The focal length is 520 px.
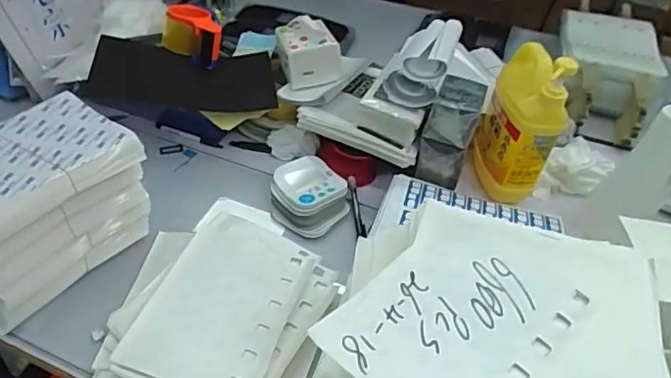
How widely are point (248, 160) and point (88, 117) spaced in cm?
28.5

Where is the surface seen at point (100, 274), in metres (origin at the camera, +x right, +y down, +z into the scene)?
(-0.310, 0.113, 0.658)

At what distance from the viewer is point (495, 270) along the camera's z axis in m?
0.515

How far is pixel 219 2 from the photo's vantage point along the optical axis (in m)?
1.190

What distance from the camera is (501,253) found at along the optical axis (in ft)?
1.745

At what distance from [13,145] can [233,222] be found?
285 mm

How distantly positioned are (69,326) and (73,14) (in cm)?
56.5

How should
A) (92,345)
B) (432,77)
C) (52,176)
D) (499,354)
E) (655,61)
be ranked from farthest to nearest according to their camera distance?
(655,61) → (432,77) → (92,345) → (52,176) → (499,354)

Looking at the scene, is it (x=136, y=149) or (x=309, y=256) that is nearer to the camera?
(x=136, y=149)

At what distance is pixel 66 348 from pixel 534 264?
1.734ft

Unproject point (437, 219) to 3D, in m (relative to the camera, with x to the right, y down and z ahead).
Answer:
(0.106, 0.032, 0.570)

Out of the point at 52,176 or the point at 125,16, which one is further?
the point at 125,16

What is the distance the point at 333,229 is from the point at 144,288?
0.906 ft

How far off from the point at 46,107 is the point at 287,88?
36.0 centimetres

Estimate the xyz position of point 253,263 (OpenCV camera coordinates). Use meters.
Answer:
(-0.106, 0.097, 0.666)

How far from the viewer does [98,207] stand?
0.611m

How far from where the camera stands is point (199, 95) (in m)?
0.828

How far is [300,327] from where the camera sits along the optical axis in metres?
0.617

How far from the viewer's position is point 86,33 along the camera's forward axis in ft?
2.867

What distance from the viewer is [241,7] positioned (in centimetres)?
111.7

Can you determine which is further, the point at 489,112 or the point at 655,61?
the point at 655,61

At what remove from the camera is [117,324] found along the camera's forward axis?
59.4 centimetres

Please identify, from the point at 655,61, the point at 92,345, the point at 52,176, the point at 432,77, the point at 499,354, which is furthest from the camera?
the point at 655,61
